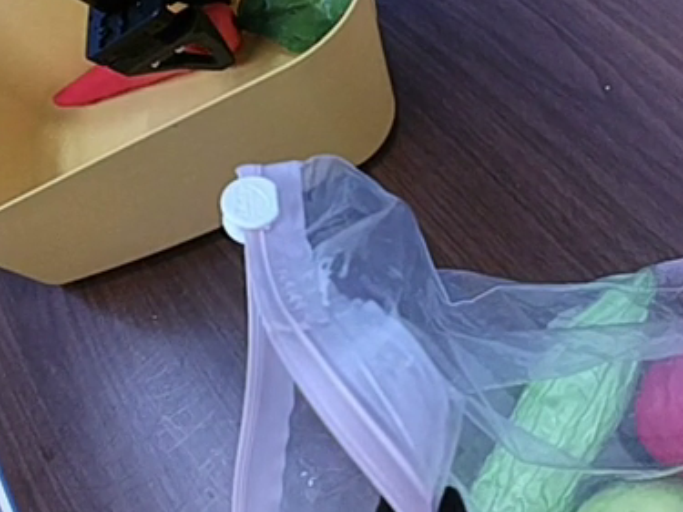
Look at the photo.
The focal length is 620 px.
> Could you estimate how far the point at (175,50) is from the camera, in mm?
approximately 346 millimeters
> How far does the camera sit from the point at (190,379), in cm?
approximately 34.9 centimeters
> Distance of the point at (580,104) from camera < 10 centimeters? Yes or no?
no
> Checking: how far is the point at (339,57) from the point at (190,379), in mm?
approximately 200 millimeters
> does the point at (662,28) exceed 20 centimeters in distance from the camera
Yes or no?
yes
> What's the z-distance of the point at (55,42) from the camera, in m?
approximately 0.430 meters
